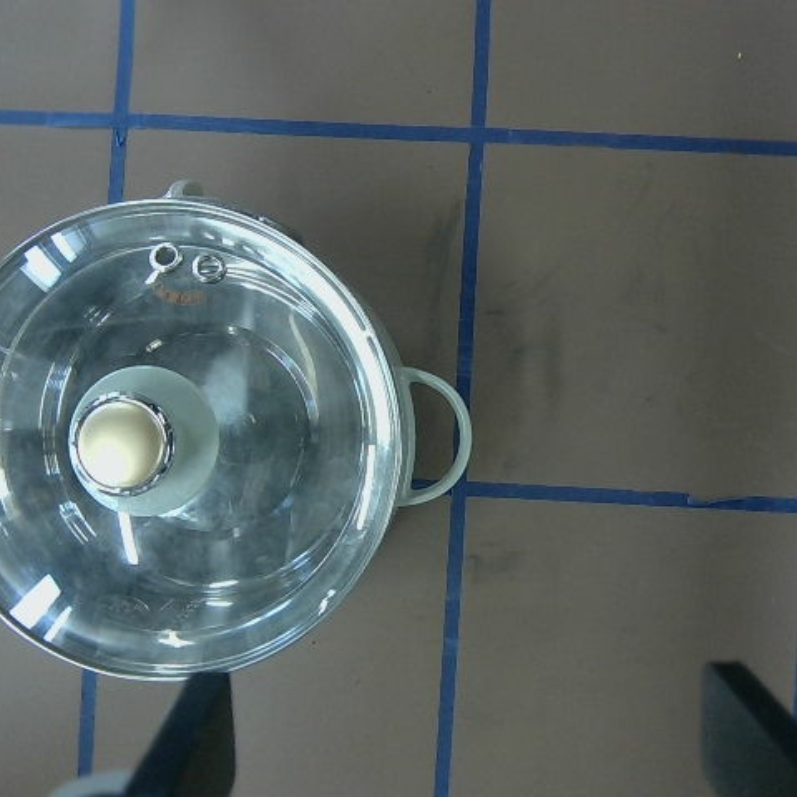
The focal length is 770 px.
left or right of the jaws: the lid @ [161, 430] To grasp the lid @ [161, 430], the jaws have to slide left.
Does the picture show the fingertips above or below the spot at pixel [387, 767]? In the picture, the fingertips are above the spot at pixel [387, 767].
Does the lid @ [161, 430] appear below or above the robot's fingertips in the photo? In the photo, the lid @ [161, 430] is above the robot's fingertips.
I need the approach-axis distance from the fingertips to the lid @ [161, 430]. Looking down the gripper's axis, the fingertips are behind the lid @ [161, 430] by 0.172 m.
